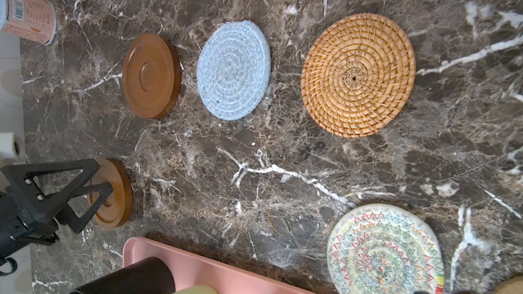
Would you mind estimating how wide the orange rattan coaster at pixel <358, 70> is?
Around 10.5 cm.
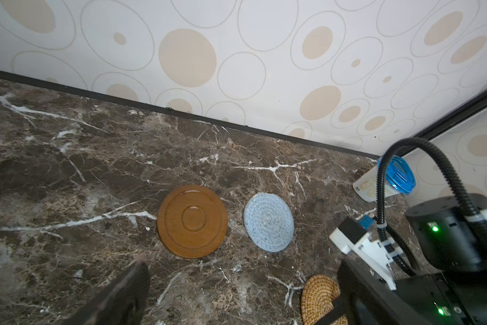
Would you mind estimating how wide the brown wooden saucer-shaped coaster at pixel <192, 220> is?
Around 10.7 cm.
